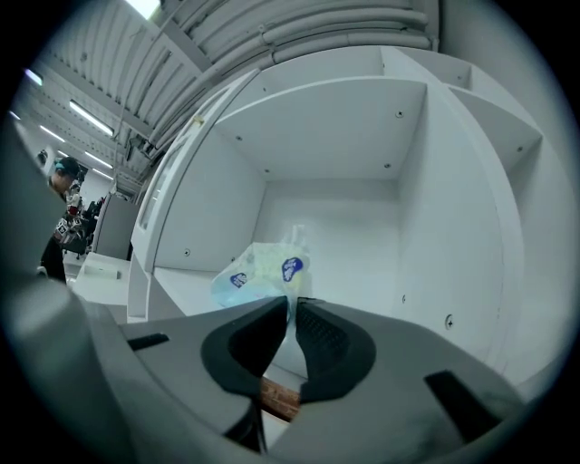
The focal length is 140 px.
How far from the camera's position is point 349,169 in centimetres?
30.1

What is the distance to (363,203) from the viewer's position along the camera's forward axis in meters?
0.304

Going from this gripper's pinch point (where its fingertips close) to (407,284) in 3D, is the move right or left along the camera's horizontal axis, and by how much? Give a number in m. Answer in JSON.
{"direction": "right", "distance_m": 0.205}

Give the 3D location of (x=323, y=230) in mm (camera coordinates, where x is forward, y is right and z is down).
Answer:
(327, 80, 1)

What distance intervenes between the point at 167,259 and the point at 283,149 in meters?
0.325

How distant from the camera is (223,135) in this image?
0.845ft

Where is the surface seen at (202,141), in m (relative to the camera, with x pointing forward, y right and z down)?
(0.221, -0.181, -0.180)

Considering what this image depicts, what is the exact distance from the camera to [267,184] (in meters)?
0.432

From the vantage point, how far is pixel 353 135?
207 mm

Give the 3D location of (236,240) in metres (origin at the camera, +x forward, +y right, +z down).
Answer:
(0.350, -0.145, 0.027)

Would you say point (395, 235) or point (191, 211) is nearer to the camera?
point (191, 211)

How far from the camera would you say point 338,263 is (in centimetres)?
29.7

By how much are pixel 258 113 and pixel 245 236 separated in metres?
0.300

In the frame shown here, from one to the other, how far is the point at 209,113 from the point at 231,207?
23.6 centimetres

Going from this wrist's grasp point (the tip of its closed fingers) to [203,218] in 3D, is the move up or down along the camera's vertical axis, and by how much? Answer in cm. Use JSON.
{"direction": "up", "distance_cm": 7.7}

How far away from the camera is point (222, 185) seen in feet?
0.939

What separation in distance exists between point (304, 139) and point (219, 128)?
18.6 centimetres

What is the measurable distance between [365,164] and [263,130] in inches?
9.12

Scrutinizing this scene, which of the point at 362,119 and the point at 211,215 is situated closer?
the point at 362,119

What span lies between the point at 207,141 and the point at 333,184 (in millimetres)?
316

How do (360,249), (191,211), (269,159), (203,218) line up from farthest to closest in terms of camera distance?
(269,159) → (360,249) → (203,218) → (191,211)

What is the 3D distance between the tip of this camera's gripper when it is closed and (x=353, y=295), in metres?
0.234

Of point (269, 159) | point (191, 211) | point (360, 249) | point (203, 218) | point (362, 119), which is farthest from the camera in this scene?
point (269, 159)

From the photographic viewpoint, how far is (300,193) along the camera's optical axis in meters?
0.379

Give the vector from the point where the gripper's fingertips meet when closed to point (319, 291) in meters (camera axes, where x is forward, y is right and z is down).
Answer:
(0.192, 0.072, 0.089)

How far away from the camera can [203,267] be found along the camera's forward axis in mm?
262
